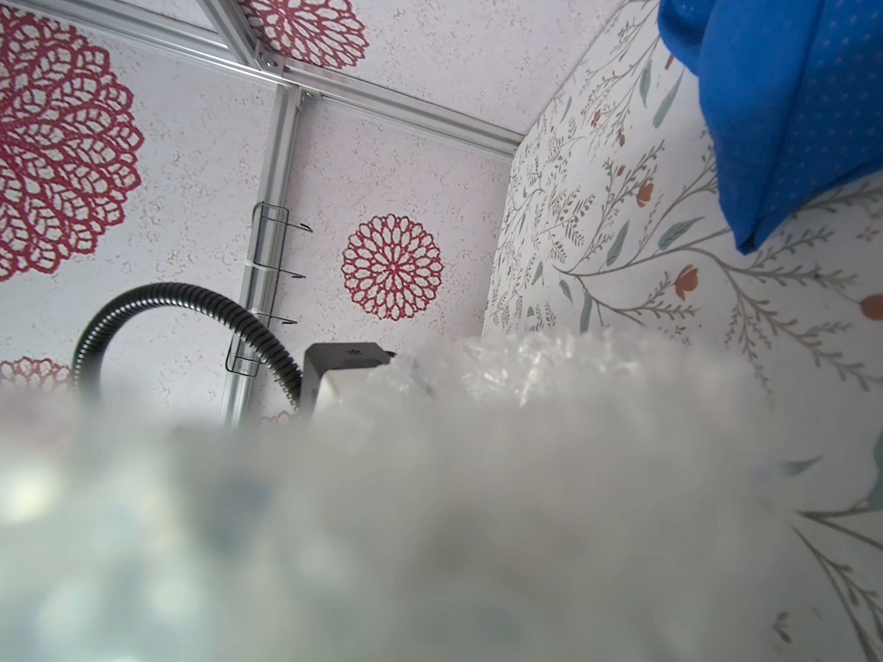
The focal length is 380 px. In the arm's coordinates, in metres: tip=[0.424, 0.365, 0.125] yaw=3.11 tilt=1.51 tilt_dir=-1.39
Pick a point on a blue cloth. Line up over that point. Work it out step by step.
Blue cloth: pixel (840, 85)
Spot straight below the gripper: (814, 590)
Gap right in the picture ≈ 0.107 m
Gap up in the picture ≈ 0.083 m
Picture right, in the arm's axes = (cos(yaw), sin(yaw)) = (cos(3.11), sin(3.11)) = (-1.000, 0.032)
Picture up, in the arm's axes = (-sin(yaw), cos(yaw)) = (-0.032, -1.000)
Move = gap right × picture right + gap up × picture up = 0.107 × (-1.000, 0.032) + 0.083 × (-0.032, -1.000) = (-0.110, -0.080) m
Target = tip + move = (0.424, 0.365) + (-0.110, -0.080) = (0.314, 0.285) m
Distance to move = √((-0.110)² + (-0.080)²) = 0.136 m
Already lined up (within 0.02 m)? 0.136 ≥ 0.02, so no
